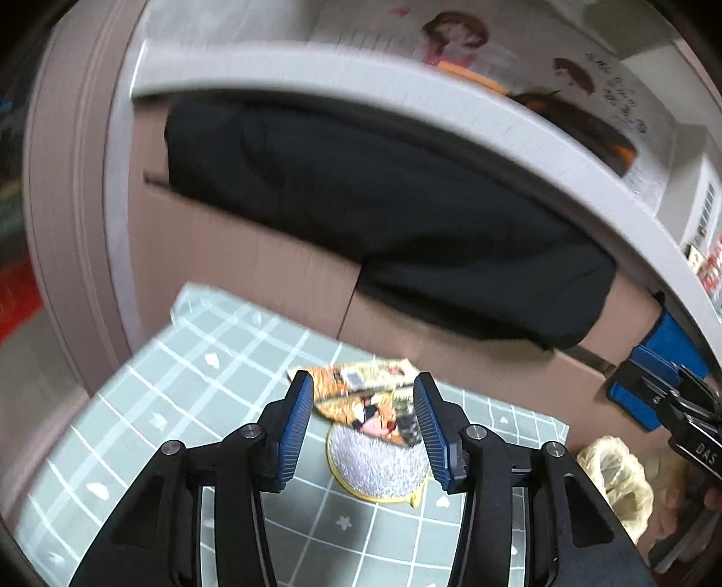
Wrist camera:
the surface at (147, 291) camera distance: 470 mm.
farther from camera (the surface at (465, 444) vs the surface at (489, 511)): The surface at (465, 444).
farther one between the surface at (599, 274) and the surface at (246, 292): The surface at (246, 292).
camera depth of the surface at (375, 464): 238 mm.
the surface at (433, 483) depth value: 234 mm.
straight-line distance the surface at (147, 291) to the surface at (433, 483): 625 mm.
